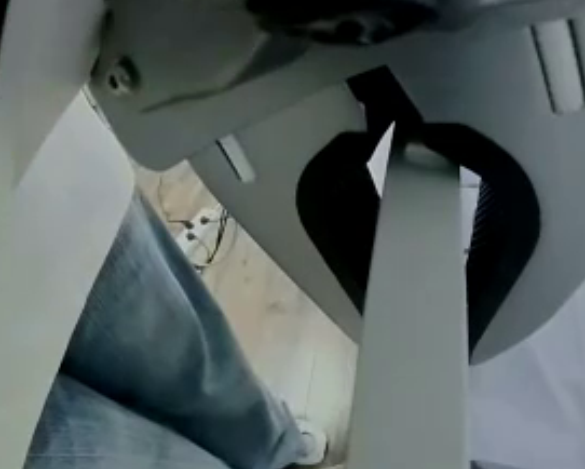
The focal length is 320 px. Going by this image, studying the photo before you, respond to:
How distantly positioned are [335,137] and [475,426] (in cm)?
11.3

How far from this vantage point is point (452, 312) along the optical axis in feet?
0.161

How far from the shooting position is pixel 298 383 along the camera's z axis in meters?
0.873

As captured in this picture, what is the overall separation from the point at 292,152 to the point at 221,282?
3.686 ft

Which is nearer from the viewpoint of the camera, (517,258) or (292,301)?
(517,258)

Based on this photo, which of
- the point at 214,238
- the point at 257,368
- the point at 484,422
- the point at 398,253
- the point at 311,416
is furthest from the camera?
the point at 214,238

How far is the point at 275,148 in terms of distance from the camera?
3.73 inches

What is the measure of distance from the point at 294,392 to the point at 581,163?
36.49 inches

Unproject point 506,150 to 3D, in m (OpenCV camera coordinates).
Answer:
(0.045, -0.021, 0.061)

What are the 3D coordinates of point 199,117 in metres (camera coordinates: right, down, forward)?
(-0.026, -0.032, 0.095)

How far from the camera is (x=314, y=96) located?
81mm

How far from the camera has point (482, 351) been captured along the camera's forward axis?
0.096m

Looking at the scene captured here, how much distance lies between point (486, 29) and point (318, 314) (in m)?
0.978

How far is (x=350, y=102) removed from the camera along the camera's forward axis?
0.078 m

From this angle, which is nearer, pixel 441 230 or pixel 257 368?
pixel 441 230

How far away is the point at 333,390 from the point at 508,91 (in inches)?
35.42

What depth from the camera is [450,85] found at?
61 millimetres

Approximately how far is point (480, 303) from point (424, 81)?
6.7 cm

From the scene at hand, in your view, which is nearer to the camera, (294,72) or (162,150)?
(294,72)

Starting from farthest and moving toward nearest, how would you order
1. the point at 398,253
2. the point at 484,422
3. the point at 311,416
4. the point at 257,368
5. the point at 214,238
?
the point at 214,238
the point at 257,368
the point at 311,416
the point at 484,422
the point at 398,253

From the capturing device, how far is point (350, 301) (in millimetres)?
115

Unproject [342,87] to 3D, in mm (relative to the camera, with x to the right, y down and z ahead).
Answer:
(10, -35, 76)

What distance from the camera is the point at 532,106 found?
5.4 centimetres
